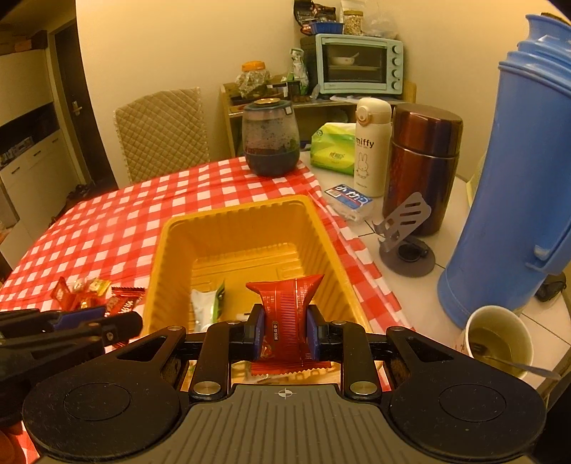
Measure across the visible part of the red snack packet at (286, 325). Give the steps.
True size ≈ 5.1 cm
Edges: (283, 280), (291, 372)
Size in the image = √((291 − 283)² + (372 − 280)²) = 92 px
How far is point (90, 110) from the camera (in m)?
2.15
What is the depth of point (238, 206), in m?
0.37
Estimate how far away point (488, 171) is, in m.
0.20
